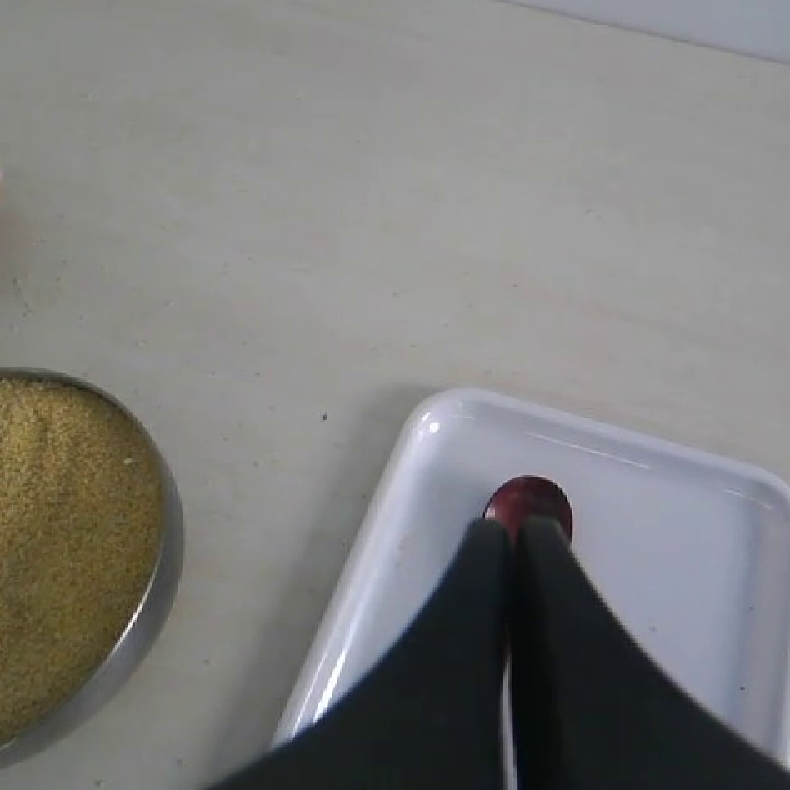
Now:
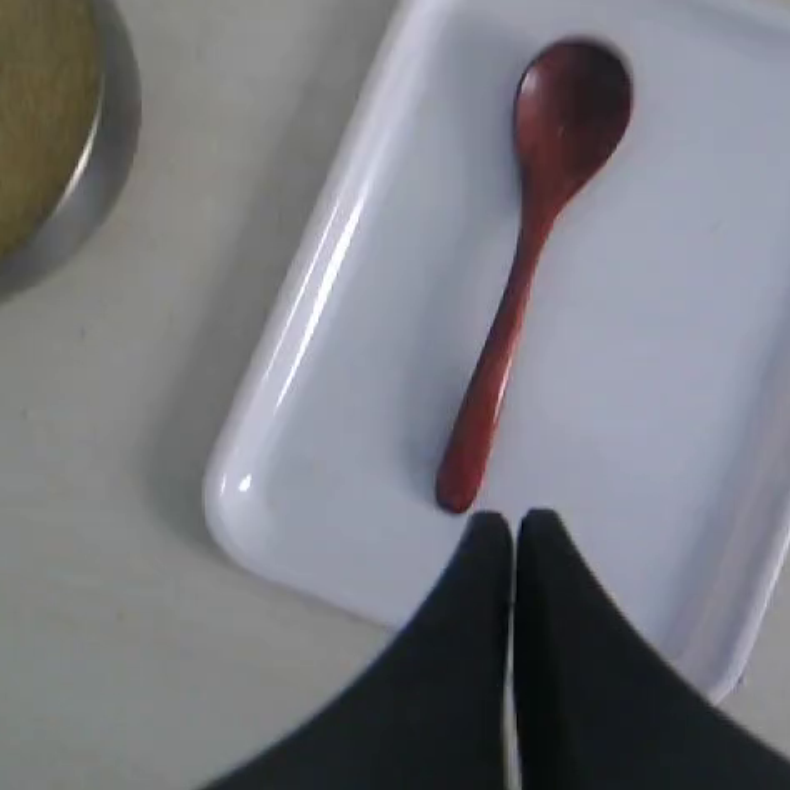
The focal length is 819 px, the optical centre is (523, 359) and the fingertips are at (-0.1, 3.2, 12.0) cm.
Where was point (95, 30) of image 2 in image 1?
[158, 507]
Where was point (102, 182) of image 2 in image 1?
[146, 628]
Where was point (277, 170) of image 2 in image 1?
[286, 605]
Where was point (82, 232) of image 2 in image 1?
[120, 680]
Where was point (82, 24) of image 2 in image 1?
[150, 500]
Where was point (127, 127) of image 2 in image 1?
[172, 578]
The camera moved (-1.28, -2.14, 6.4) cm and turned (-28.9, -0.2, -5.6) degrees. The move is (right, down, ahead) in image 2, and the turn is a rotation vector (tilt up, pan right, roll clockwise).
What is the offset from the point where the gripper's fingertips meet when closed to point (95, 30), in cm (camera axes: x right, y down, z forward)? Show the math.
Match in image 1: (158, 507)
Lens distortion: small
Without the rotation = (158, 507) rotated by (28.9, 0.2, 5.6) degrees = (151, 44)
Disparity in x = 151 - 95 = 56 px
Pixels from centre = 151 - 523 = -372 px
Depth = (focal length * move right - pixels from centre * move ahead) / disparity = (819 * (-1.28) - (-372) * 6.4) / 56 = (-1048.32 - (-2380.8)) / 56 = 1332.48 / 56 = 23.8 cm
Right of the camera ~ -12.3 cm
Down from the camera ~ -9.4 cm
Offset = (right, down, depth) - fingertips = (-12.3, -9.4, 23.8) - (-0.1, 3.2, 12.0) = (-12.2, -12.6, 11.8) cm
Between the fingers? no
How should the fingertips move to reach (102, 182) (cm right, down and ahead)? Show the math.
Match in image 1: (146, 628)
Lens distortion: small
Without the rotation = (146, 628) rotated by (28.9, 0.2, 5.6) degrees = (154, 167)
Disparity in x = 154 - 102 = 52 px
Pixels from centre = 154 - 523 = -369 px
Depth = (focal length * move right - pixels from centre * move ahead) / disparity = (819 * (-1.28) - (-369) * 6.4) / 52 = (-1048.32 - (-2361.6)) / 52 = 1313.28 / 52 = 25.3 cm
Right of the camera ~ -12.9 cm
Down from the camera ~ -5.4 cm
Offset = (right, down, depth) - fingertips = (-12.9, -5.4, 25.3) - (-0.1, 3.2, 12.0) = (-12.8, -8.6, 13.3) cm
Between the fingers? no
